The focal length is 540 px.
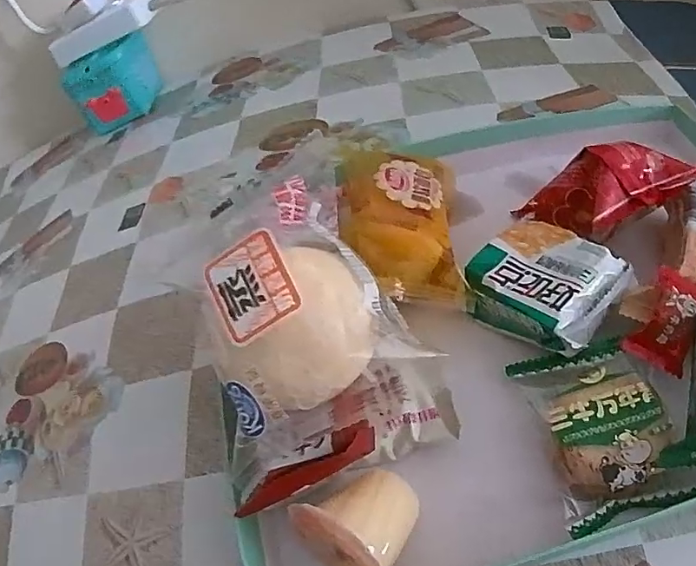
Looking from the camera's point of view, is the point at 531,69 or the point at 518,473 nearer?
the point at 518,473

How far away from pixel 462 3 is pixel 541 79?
176mm

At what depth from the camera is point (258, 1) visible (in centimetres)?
50.7

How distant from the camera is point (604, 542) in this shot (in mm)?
171

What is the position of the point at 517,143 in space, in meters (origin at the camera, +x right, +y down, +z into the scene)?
(0.099, -0.090, 0.311)

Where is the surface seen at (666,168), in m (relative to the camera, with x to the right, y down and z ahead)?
(0.149, -0.064, 0.224)

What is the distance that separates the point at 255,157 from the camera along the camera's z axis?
39.4 cm

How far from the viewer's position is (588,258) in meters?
0.213

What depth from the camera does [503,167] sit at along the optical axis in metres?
0.320

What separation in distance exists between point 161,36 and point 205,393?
441 mm

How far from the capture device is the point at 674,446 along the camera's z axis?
0.154m

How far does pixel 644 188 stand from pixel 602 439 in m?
0.123

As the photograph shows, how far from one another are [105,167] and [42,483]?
30.7cm

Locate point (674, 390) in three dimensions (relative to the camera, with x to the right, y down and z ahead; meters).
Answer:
(0.135, 0.040, 0.189)

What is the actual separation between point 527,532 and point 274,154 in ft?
1.019

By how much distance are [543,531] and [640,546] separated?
4.1 centimetres

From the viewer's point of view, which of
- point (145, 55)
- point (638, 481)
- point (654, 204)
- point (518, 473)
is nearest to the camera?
point (638, 481)

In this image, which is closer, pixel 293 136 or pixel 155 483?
pixel 155 483

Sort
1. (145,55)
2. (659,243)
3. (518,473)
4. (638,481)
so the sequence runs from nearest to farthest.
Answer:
(638,481), (518,473), (659,243), (145,55)

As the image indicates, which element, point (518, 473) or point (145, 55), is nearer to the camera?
point (518, 473)

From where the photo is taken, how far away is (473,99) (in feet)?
1.247

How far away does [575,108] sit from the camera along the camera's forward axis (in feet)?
1.146

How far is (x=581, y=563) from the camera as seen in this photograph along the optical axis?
0.169 metres
